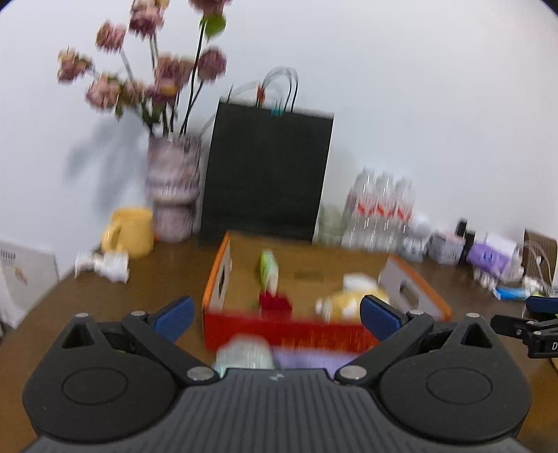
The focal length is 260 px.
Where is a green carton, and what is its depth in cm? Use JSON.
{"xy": [269, 268], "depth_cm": 42.1}
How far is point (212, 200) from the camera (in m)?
0.548
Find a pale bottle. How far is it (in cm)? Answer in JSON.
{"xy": [244, 352], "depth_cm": 22.7}
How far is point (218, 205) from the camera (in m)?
0.554
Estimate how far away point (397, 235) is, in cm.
71.0
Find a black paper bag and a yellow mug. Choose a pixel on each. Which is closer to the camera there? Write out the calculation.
Black paper bag: at (265, 174), depth: about 54.7 cm
Yellow mug: at (131, 232), depth: about 45.2 cm
Compare the depths: 45.2 < 54.7
Answer: yellow mug
